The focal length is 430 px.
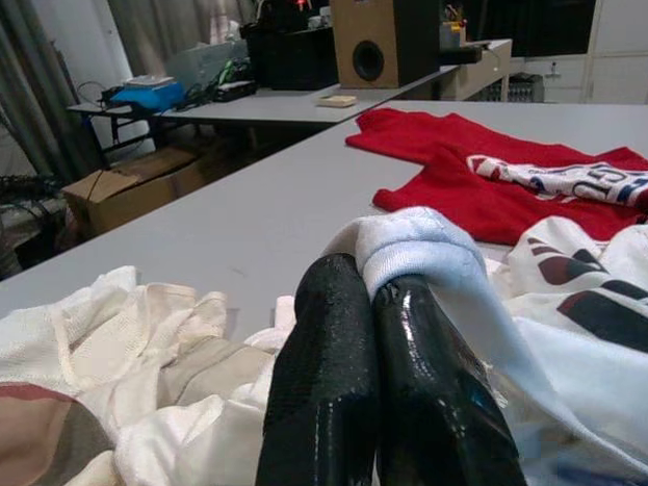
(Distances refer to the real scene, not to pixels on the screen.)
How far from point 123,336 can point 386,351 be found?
34.9cm

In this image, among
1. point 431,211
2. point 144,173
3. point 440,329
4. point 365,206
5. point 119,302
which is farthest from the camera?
point 144,173

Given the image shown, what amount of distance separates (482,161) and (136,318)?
0.463 metres

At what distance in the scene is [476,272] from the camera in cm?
8.9

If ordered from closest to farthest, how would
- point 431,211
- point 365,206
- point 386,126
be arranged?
point 431,211 < point 365,206 < point 386,126

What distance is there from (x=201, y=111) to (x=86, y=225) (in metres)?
0.472

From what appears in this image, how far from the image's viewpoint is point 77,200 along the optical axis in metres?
1.191

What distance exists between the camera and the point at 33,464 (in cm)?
19.1

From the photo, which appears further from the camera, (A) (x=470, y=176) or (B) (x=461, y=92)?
(B) (x=461, y=92)

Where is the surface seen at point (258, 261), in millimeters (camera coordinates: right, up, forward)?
(-74, -21, 472)

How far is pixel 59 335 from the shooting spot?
1.142 ft

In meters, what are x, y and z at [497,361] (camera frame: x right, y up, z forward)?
(0.042, -0.029, 0.100)

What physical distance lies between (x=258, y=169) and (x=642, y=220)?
562 mm

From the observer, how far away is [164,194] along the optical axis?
123.4 centimetres

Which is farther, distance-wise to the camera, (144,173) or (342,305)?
(144,173)

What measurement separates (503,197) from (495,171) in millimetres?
54

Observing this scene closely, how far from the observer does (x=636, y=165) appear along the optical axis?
1.694 ft

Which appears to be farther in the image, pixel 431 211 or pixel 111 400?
pixel 111 400

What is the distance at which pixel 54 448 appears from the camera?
19.8 cm

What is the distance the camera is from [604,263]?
1.136ft

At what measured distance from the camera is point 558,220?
16.22 inches

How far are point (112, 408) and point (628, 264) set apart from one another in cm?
39.1

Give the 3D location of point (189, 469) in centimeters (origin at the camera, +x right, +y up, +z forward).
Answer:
(-5.6, -9.5, 17.5)
